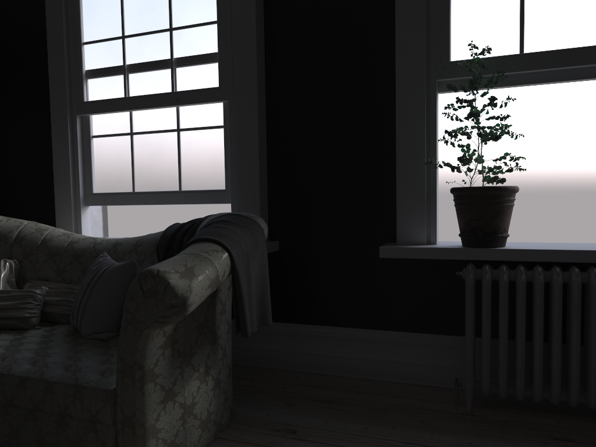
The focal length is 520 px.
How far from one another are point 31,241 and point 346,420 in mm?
2467

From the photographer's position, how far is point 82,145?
415 cm

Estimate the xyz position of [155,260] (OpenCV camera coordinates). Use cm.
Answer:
(-88, 16, 318)

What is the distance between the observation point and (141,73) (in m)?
3.87

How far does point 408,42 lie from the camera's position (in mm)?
3102

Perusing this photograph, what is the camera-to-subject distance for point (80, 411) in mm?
2219

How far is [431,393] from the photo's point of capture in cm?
317

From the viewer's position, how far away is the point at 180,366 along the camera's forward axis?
2.28 meters

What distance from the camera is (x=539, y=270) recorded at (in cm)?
271

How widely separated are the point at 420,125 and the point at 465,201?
556mm

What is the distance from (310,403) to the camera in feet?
10.0

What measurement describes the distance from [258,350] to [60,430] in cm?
165

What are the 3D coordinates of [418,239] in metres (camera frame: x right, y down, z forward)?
(0.74, 0.03, 3.16)

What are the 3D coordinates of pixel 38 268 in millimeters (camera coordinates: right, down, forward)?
(-1776, 234, 3526)

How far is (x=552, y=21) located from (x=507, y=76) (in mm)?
429

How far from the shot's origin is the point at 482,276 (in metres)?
2.84

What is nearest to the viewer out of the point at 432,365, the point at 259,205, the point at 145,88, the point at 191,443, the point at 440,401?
the point at 191,443

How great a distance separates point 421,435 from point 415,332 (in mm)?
833

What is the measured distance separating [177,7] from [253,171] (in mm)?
1343

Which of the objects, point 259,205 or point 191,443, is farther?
point 259,205

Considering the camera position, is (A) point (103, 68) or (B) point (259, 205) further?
(A) point (103, 68)

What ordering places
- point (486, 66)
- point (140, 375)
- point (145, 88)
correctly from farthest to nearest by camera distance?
point (145, 88)
point (486, 66)
point (140, 375)
